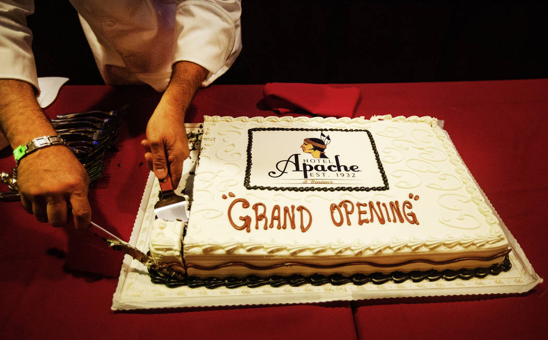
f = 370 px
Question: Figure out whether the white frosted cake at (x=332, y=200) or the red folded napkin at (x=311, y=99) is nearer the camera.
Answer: the white frosted cake

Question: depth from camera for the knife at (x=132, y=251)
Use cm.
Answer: about 58.8 cm

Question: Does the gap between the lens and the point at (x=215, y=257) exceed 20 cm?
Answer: yep

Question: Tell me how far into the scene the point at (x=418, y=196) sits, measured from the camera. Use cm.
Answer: about 64.3 cm

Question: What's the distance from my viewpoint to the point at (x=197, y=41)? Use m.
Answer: about 0.754 m

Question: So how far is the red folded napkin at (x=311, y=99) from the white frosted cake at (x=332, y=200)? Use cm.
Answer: about 35.1 cm

